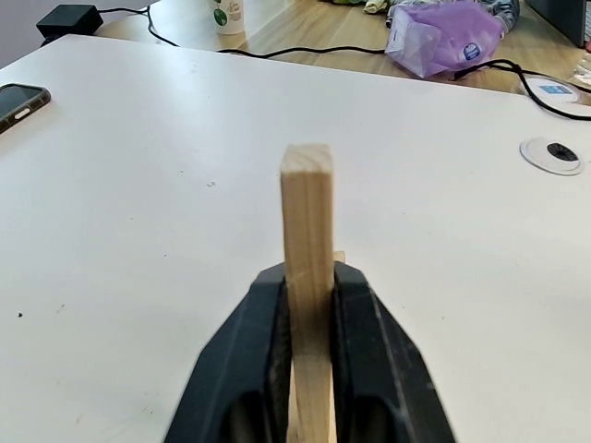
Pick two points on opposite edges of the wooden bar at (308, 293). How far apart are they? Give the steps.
Physical size ≈ 1.2 cm
Endpoints: (287, 294), (331, 293)
Size in pixels = √((331 - 287)² + (294 - 293)²) = 44 px
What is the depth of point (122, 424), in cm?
14.8
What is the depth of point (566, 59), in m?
0.475
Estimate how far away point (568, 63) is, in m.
0.467
